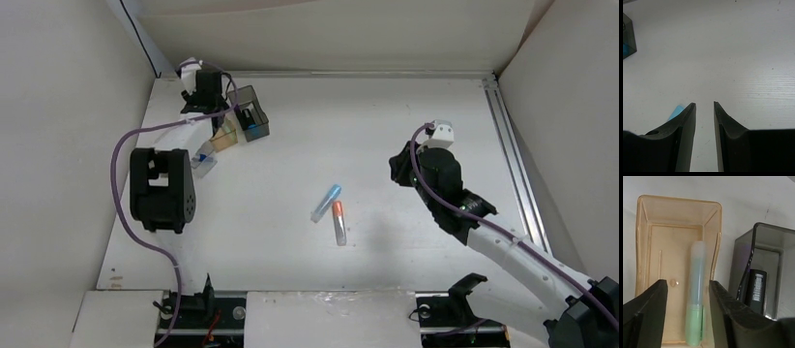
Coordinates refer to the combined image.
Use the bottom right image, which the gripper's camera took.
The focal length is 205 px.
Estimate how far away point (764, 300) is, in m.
0.264
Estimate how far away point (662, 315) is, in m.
0.130
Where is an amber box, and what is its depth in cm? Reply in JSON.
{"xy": [646, 238], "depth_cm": 24.5}
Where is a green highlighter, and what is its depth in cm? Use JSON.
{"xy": [696, 264], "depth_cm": 25.2}
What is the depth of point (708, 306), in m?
0.239
